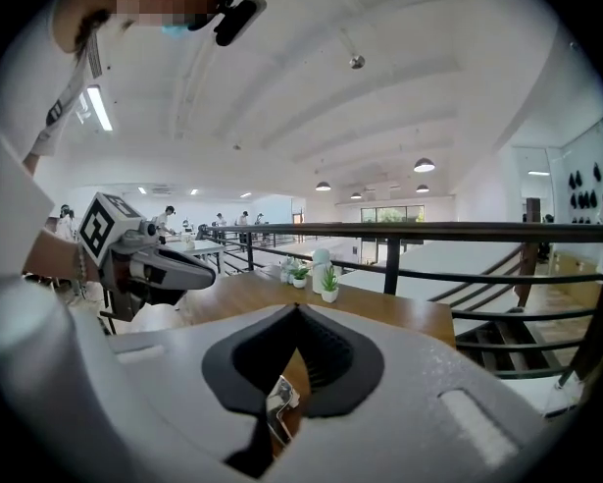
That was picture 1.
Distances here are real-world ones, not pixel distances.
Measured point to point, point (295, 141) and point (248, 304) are 15 ft apart.
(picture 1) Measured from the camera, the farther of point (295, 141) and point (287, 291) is point (295, 141).
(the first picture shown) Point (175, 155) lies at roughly 9 ft from the camera.
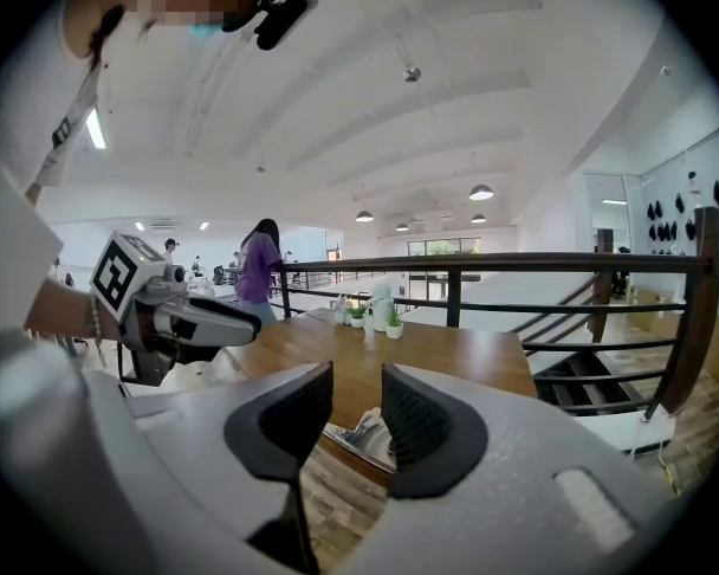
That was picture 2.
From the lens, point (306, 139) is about 10 ft away.
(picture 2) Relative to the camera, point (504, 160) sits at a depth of 10 ft.
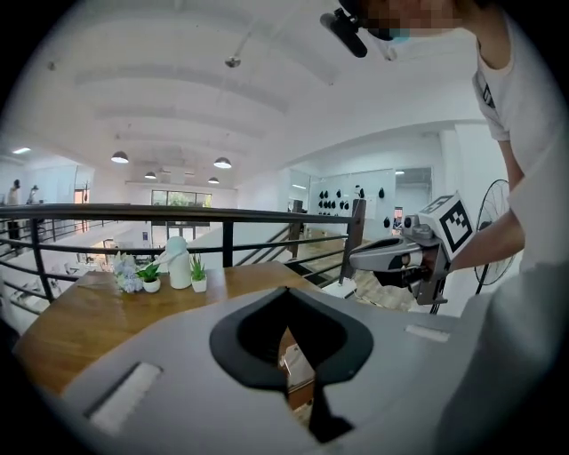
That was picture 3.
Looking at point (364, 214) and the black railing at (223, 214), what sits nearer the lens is the black railing at (223, 214).
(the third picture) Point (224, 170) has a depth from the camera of 18 ft.
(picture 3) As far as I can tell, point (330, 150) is 7 ft from the camera.
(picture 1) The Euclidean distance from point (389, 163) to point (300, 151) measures 10 ft.
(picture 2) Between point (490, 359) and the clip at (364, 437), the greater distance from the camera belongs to point (490, 359).
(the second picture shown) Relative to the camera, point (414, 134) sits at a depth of 9 ft.
